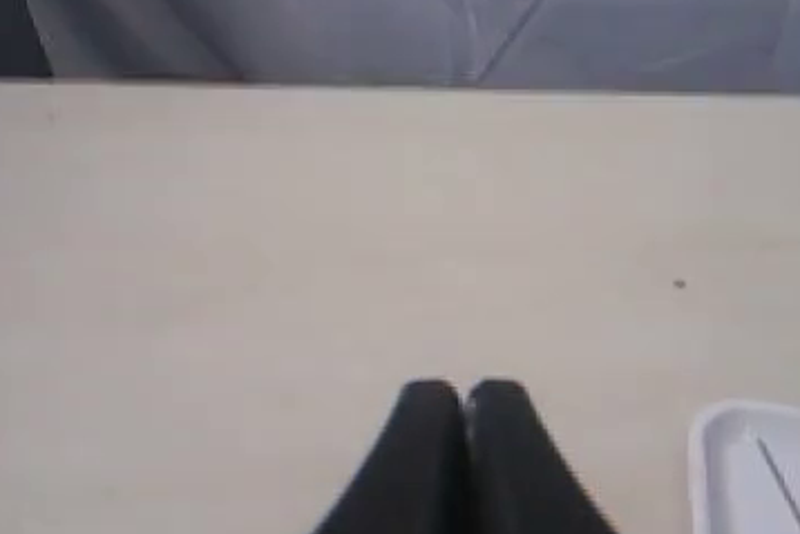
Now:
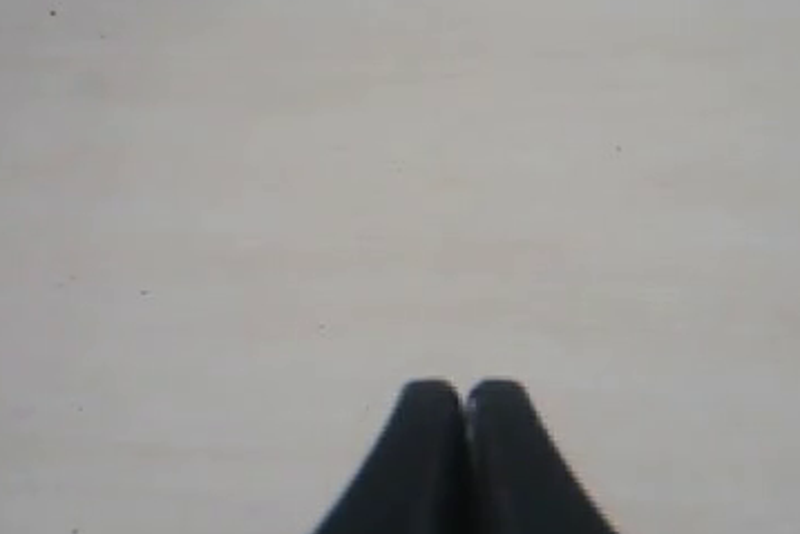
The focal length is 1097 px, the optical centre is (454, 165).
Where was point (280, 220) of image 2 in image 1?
[125, 446]
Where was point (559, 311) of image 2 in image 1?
hidden
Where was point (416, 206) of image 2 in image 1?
[248, 425]
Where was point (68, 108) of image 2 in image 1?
out of view
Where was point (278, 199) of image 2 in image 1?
[122, 424]
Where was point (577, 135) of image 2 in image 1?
[389, 343]
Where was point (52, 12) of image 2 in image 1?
out of view
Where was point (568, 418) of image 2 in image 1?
out of view
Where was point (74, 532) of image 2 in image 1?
out of view
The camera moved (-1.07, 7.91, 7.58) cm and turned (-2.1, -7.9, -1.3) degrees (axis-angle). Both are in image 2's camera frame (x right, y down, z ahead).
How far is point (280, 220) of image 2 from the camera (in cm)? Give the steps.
Match in image 1: (125, 446)
Lens distortion: small
Corrected for the turn = (125, 446) rotated by (2.1, 7.9, 1.3) degrees = (281, 390)
Parallax in y = 390 - 220 = 170 px
Pixels from centre = 390 - 165 = 225 px
Depth = (focal length * move down - pixels from centre * move ahead) / parallax = (1097 * 7.91 - 225 * 7.58) / 170 = (8677.27 - 1705.5) / 170 = 6971.77 / 170 = 41.0 cm
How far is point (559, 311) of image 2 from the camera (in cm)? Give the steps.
Match in image 1: hidden, so can't triangulate
Depth ~ 37.4 cm
